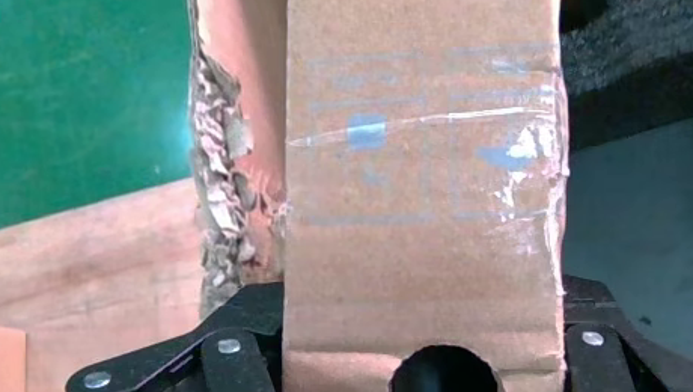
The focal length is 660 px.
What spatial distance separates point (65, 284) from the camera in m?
1.229

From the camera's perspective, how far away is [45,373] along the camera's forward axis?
1175 millimetres

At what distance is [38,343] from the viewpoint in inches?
47.49

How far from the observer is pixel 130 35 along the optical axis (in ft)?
4.659

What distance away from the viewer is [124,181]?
135.6 centimetres

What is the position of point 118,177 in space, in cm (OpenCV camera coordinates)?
(-45.5, -3.5, 136.3)

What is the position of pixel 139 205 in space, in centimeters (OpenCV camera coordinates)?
(-37.3, 2.0, 122.4)

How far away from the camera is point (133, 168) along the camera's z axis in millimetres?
1356

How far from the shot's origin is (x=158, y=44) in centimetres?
139.2

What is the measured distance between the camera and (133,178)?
4.431ft

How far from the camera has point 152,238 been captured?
118.8cm

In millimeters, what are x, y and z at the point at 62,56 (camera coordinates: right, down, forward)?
(-597, -292, 1465)

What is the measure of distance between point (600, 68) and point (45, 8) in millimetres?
1421
